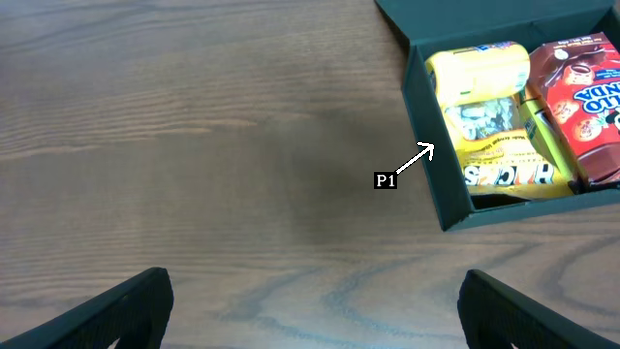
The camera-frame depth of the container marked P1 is 31.9 centimetres.
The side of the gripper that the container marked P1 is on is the right.
